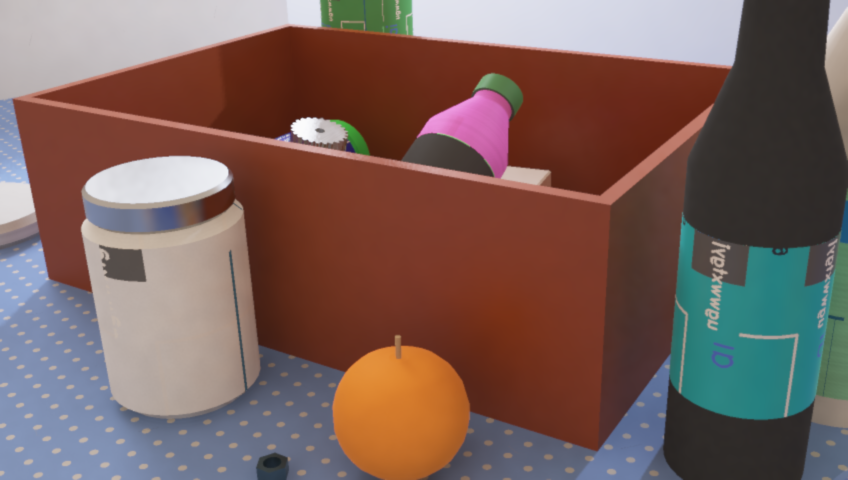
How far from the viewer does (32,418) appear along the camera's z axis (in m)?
0.47

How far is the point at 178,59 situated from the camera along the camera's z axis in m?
0.67

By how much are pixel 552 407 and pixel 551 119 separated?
0.28 metres

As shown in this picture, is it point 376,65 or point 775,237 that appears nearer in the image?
point 775,237

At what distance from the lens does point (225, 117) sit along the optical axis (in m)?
0.72

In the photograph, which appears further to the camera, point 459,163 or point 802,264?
point 459,163

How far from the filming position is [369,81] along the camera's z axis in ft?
2.44

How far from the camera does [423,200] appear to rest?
1.431ft

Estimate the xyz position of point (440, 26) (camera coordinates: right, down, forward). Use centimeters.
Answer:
(4.9, -63.3, 283.6)

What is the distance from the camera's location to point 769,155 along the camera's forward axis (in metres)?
0.35

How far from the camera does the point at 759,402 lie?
381mm

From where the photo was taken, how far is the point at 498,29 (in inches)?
111.68

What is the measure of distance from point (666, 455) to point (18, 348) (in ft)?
1.17

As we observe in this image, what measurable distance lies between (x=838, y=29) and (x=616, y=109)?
0.790 ft

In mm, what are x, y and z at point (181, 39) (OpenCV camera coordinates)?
(-297, -246, 1171)

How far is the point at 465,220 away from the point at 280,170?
0.348ft

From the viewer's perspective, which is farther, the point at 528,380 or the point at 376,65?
the point at 376,65

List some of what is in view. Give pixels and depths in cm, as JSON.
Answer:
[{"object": "jar", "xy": [171, 285], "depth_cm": 43.4}, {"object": "nut", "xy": [272, 467], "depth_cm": 42.8}]
